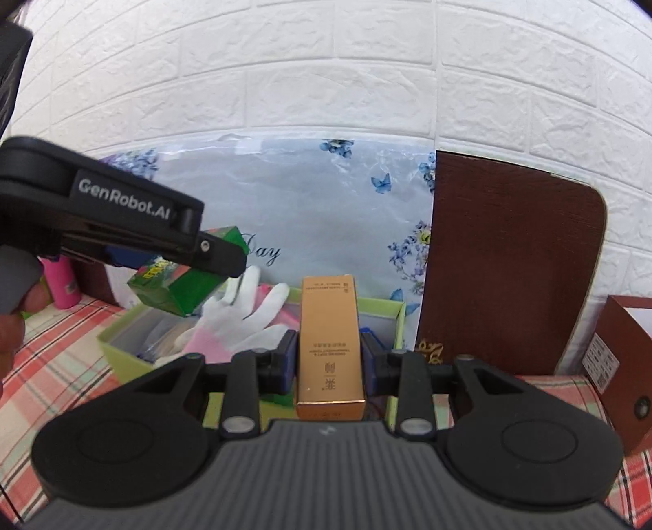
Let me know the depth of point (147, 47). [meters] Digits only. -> 0.284
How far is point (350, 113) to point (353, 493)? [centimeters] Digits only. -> 30.4
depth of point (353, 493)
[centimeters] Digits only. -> 3.9
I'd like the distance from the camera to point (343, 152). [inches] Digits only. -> 10.7
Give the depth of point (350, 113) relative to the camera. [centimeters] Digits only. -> 27.7
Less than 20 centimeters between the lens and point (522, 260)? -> No.
